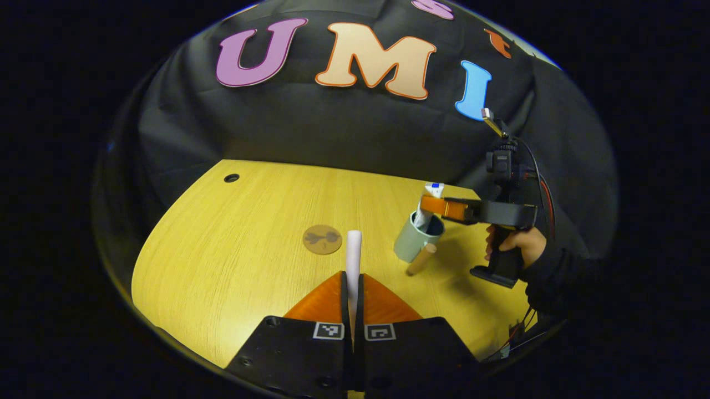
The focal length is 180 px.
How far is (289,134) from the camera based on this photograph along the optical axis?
53.5cm

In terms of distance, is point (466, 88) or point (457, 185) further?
point (457, 185)

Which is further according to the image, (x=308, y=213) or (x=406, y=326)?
(x=308, y=213)

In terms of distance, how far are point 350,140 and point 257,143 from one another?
338 millimetres

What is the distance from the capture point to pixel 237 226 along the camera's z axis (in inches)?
13.59

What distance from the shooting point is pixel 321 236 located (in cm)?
38.8

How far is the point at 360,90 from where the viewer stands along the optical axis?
17.66 inches

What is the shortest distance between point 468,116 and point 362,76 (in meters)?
0.45

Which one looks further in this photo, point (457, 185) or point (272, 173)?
point (457, 185)

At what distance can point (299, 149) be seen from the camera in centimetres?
58.9

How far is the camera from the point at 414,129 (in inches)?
22.48

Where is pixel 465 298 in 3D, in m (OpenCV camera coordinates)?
(0.262, 0.257, 0.300)

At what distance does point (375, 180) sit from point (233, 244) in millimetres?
533

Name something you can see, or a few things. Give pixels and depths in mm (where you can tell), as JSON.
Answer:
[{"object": "wooden handle", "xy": [421, 259], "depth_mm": 299}, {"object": "round brown coaster", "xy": [322, 239], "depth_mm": 383}, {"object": "wooden desktop", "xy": [222, 260], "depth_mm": 263}, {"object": "toothpaste", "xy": [421, 219], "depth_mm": 329}, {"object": "white toothbrush", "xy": [353, 252]}]

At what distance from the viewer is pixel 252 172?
1.761ft

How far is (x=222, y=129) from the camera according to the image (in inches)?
18.04

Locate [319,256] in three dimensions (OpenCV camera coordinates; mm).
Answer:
(-72, 126, 347)

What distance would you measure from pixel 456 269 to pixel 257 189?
61.3cm
